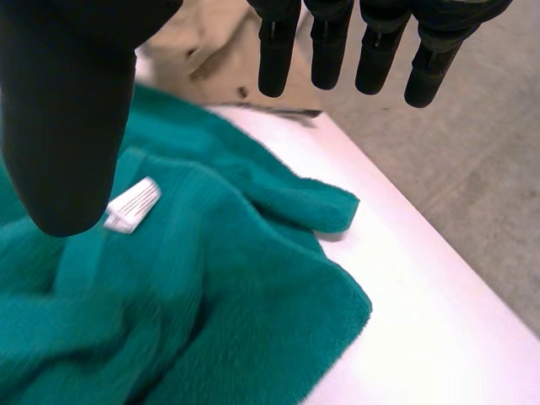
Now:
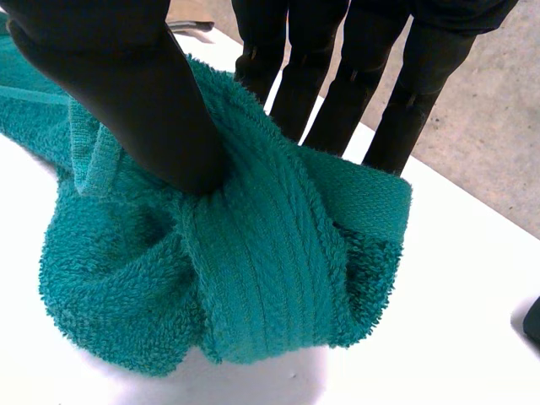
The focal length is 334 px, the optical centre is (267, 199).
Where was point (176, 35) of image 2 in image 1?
[281, 119]
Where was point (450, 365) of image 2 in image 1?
out of view
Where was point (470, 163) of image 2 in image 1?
out of view
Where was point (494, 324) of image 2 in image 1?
out of view
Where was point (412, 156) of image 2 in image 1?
[508, 308]
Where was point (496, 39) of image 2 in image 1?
out of view
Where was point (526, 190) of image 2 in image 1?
out of view
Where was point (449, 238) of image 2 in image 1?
out of view
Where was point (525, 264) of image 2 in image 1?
out of view
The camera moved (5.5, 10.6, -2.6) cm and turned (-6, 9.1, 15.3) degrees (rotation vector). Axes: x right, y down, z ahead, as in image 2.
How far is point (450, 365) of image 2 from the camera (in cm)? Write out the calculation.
Same point in image 1: out of view, so can't triangulate
Depth ~ 23.2 cm
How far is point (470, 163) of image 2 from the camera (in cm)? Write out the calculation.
Same point in image 1: out of view, so can't triangulate
Depth ~ 59.0 cm
